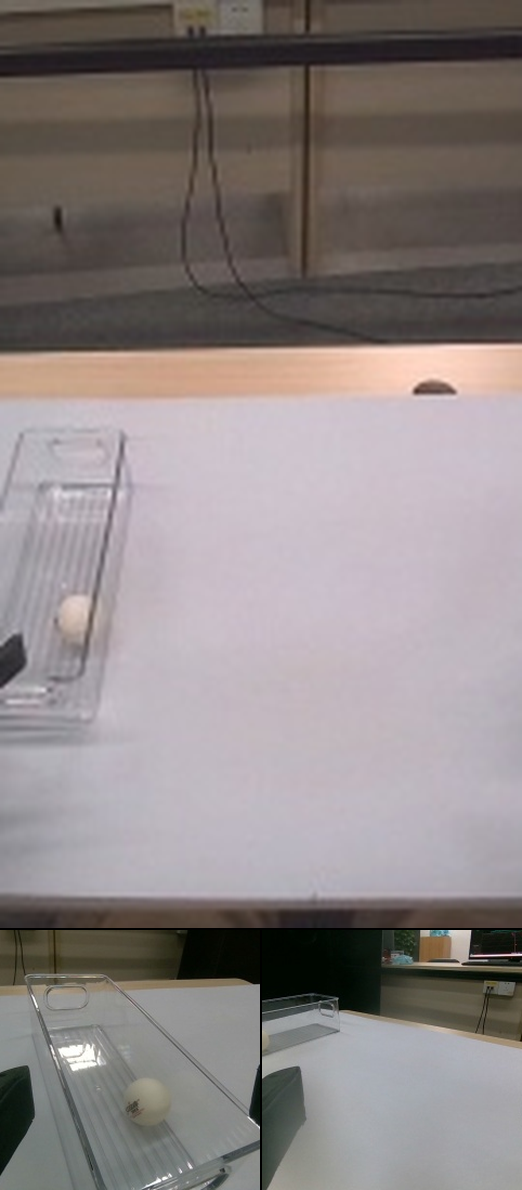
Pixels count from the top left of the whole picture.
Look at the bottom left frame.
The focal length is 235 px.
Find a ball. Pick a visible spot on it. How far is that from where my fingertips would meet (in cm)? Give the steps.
Where the fingertips would meet: at (139, 1073), depth ≈ 11.2 cm
Ball: at (148, 1101), depth ≈ 18.5 cm
Forward = object depth - fingertip depth = 18.5 - 11.2 = 7.3 cm
Right of the fingertips ≈ 1.4 cm
Down from the fingertips ≈ 2.7 cm
Distance = sqrt(forward^2 + right^2 + down^2) = sqrt(7.3^2 + 1.4^2 + 2.7^2) = 7.9 cm
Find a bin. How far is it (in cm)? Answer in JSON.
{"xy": [67, 999], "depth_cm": 30.6}
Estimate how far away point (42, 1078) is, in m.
0.239
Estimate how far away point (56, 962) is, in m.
1.432
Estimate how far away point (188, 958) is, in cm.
139.3
